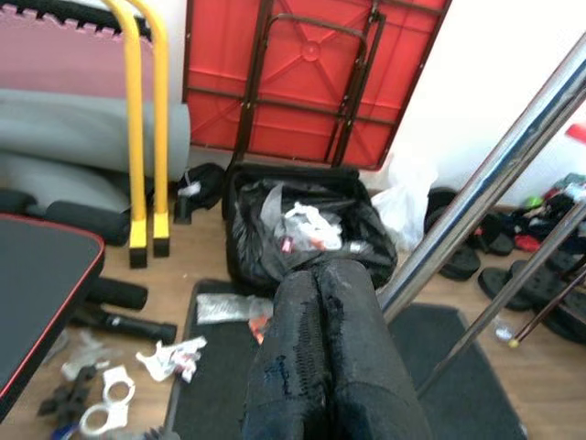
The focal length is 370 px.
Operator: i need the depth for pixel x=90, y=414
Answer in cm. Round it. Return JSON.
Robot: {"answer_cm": 77}
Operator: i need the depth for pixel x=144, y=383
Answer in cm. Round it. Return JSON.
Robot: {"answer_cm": 85}
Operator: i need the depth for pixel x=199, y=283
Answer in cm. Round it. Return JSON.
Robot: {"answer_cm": 113}
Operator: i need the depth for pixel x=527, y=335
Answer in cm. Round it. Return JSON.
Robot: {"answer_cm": 131}
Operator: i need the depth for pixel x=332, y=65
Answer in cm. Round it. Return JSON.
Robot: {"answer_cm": 132}
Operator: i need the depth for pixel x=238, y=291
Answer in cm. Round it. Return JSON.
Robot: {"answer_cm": 112}
